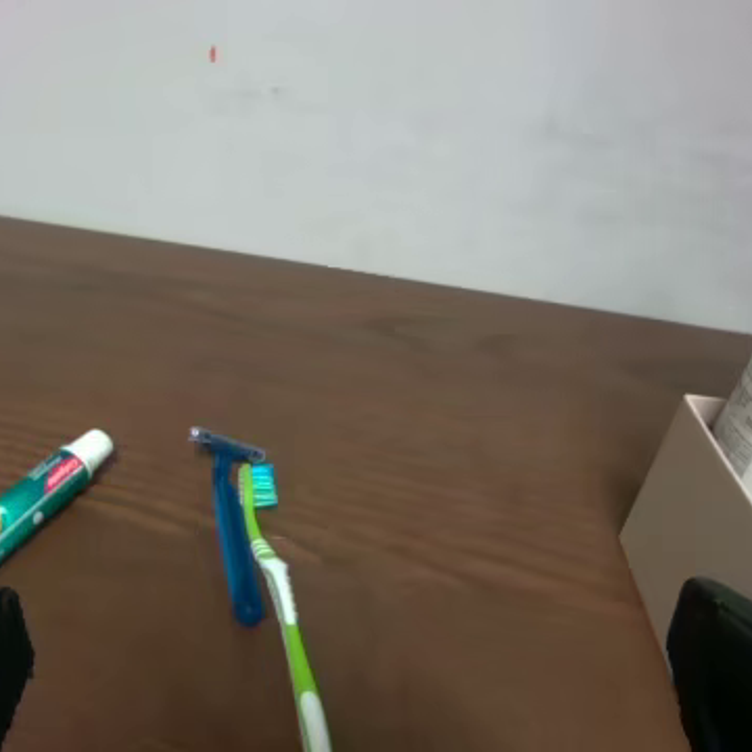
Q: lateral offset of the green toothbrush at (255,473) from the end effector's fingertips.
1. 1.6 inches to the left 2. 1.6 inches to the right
1.
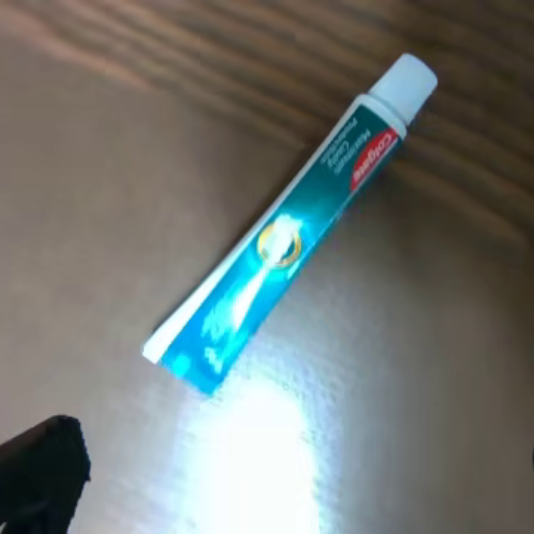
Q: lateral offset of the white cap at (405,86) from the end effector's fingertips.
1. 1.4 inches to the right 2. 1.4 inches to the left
1.
